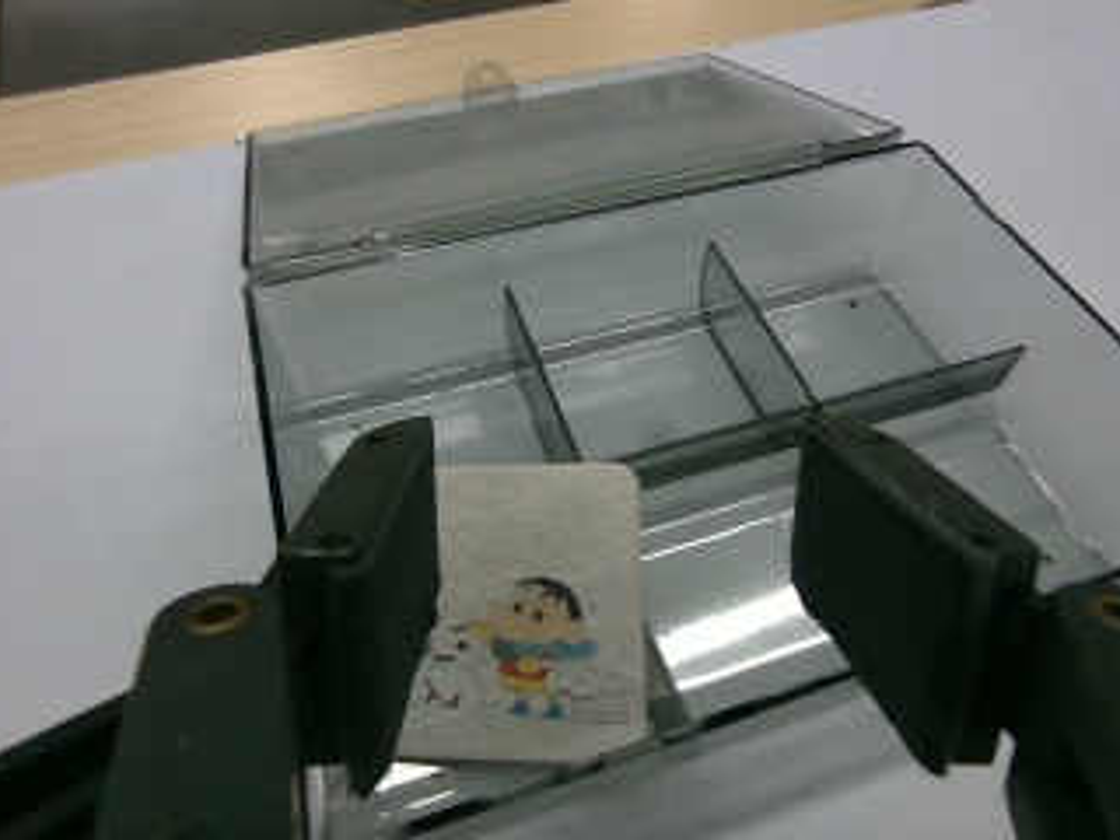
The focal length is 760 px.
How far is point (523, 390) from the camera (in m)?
0.21
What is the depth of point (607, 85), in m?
0.30
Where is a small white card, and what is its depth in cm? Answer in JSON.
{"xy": [526, 687], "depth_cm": 14.5}
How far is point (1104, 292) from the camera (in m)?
0.24
